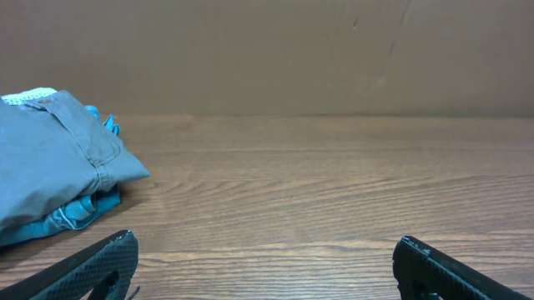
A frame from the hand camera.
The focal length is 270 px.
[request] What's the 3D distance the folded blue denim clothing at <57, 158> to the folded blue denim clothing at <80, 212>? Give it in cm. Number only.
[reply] 6.2
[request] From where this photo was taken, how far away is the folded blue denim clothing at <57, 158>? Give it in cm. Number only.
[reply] 28.4
